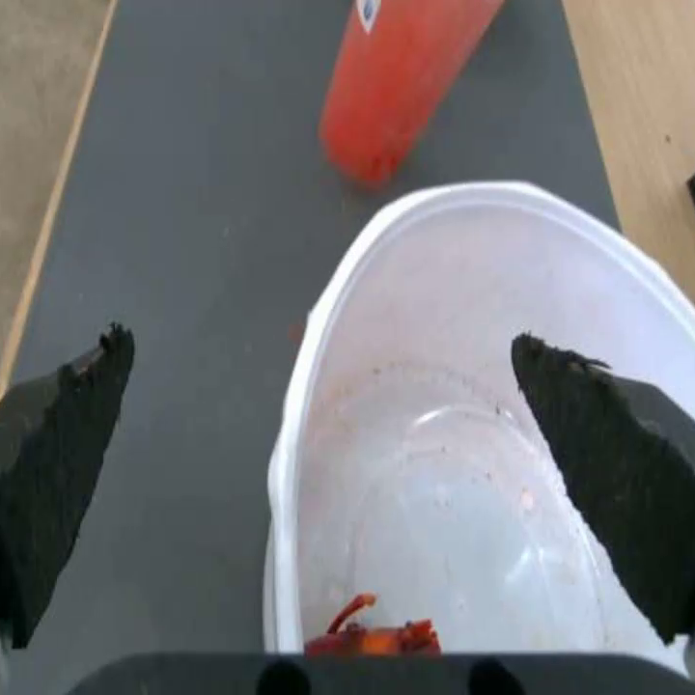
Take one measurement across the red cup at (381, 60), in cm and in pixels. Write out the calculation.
Actual span ≈ 6.2 cm
Edge pixels: (343, 37), (443, 99)
Span in the image = √((443 - 343)² + (99 - 37)²) = 118 px
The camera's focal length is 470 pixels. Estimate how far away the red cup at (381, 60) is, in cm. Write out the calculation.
Depth = focal length · actual span / span in the image = 470 · 6.2 / 118 = 24.7 cm
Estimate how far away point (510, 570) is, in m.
0.238
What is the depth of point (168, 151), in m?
0.267
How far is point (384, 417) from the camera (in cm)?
25.0
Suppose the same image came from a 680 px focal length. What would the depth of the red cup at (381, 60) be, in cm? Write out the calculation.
Depth = focal length · actual span / span in the image = 680 · 6.2 / 118 = 35.7 cm
